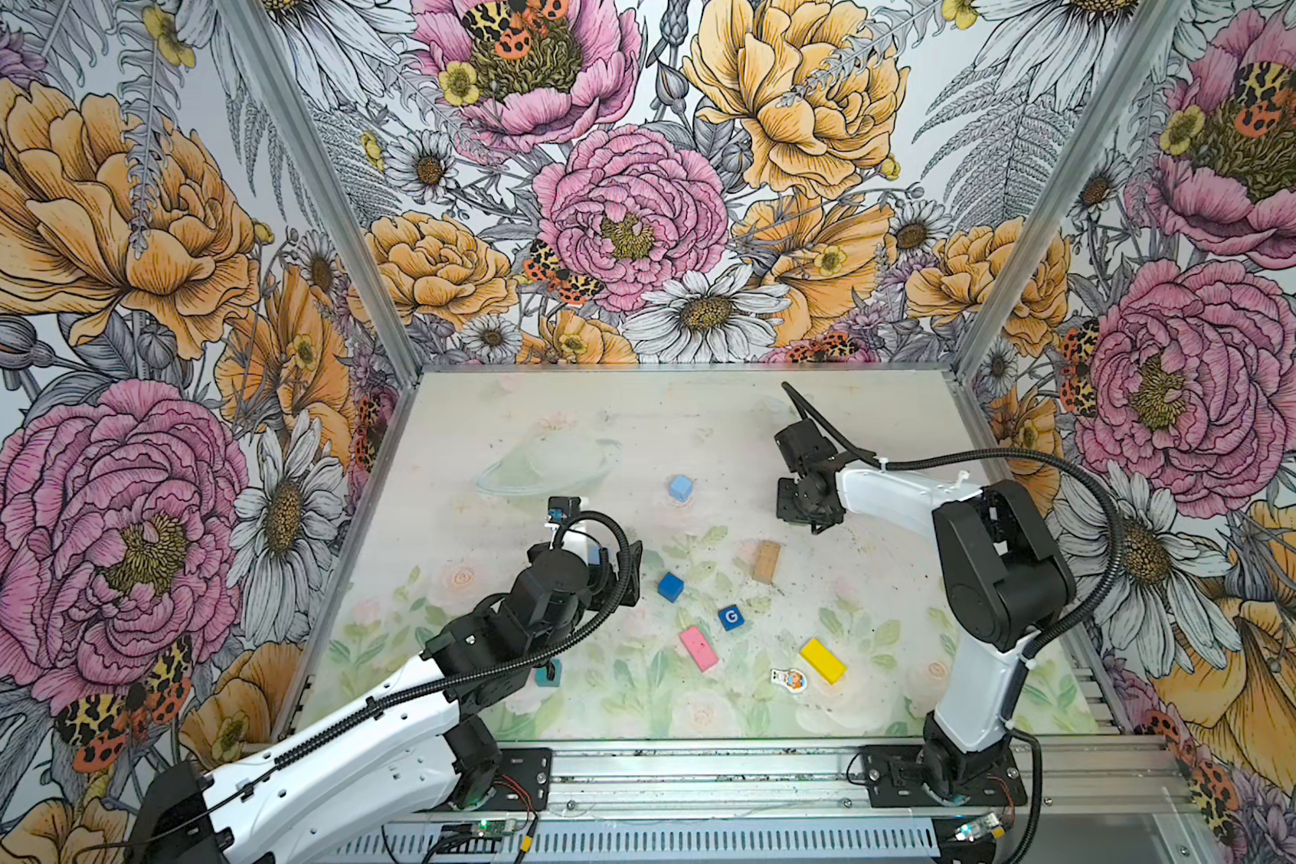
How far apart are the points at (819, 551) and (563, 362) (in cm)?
66.8
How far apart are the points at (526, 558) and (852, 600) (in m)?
0.527
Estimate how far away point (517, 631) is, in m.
0.574
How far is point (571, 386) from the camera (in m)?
1.216
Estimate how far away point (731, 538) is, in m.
0.984
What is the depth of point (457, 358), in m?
1.264
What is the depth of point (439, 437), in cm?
112.2
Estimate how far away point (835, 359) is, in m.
1.281
